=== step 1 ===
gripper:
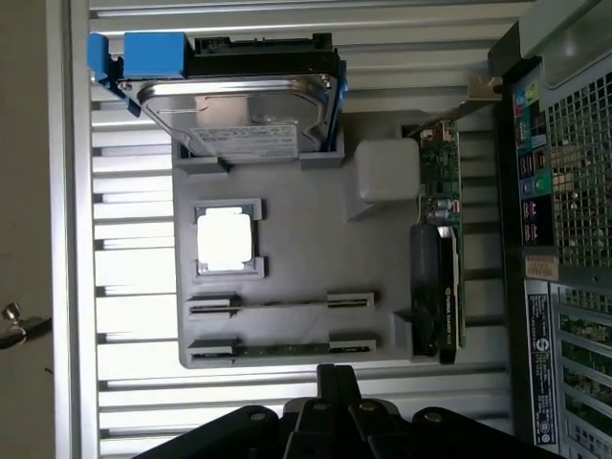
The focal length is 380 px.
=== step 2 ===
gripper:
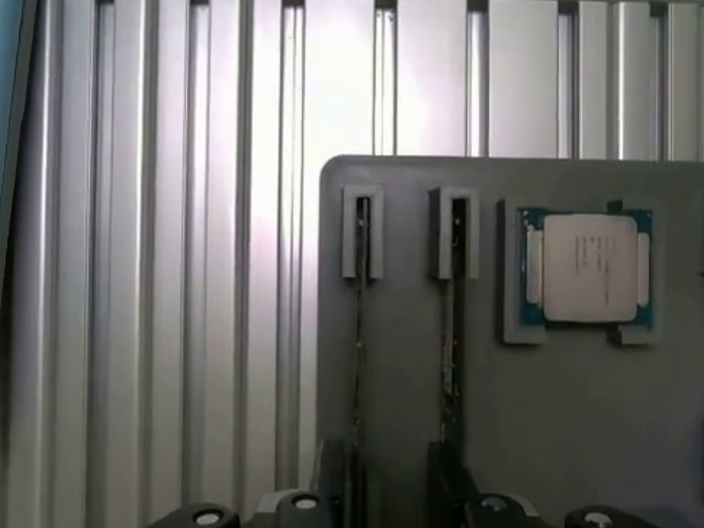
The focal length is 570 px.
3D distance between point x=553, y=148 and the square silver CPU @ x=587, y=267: 5 cm.
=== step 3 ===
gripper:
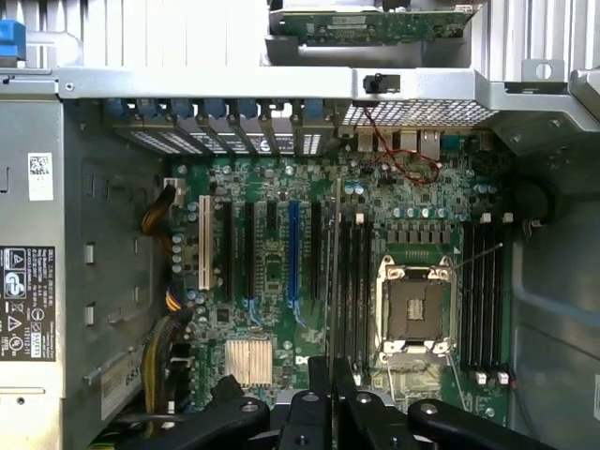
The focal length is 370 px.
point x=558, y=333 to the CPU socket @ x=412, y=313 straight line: 11 cm.
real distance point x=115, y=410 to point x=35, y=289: 12 cm.
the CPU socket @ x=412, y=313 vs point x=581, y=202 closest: Point x=581, y=202.
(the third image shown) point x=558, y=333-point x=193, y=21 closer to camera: Point x=558, y=333.
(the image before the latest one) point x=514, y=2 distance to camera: 24 cm.
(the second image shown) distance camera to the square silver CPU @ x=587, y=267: 22 cm.
